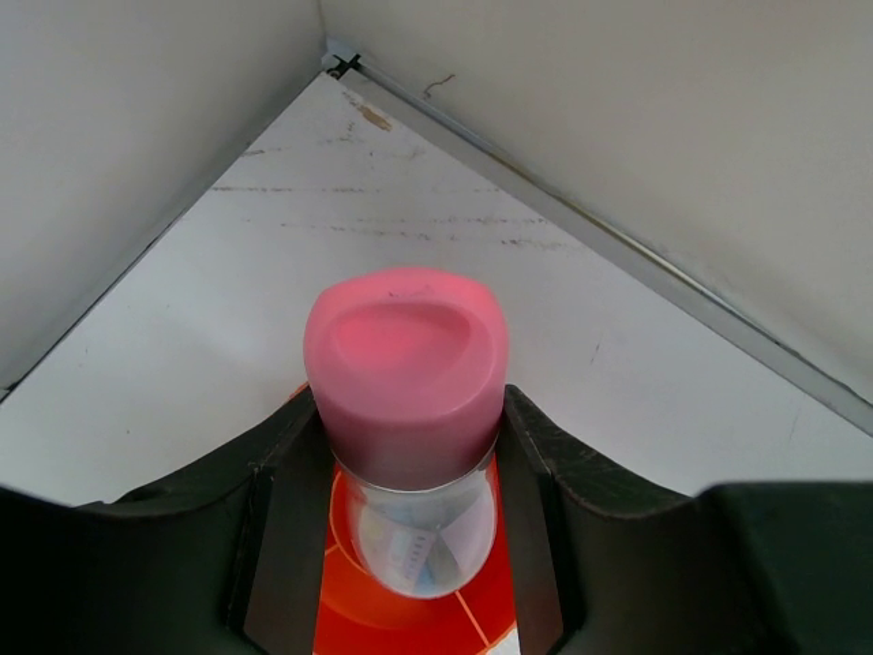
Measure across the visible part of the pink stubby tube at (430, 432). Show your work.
Physical size ~ 3.9 cm
Opposite edges: (326, 432), (495, 432)
Size in pixels = 495 - 326 = 169 px
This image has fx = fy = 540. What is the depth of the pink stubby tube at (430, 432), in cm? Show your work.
Distance from the camera = focal length * physical size / size in pixels = 540 * 3.9 / 169 = 12.5 cm
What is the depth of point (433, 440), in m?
0.115
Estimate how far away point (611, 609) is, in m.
0.058
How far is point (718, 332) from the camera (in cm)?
39.1
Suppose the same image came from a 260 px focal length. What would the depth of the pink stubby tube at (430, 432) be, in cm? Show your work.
Distance from the camera = focal length * physical size / size in pixels = 260 * 3.9 / 169 = 6.0 cm
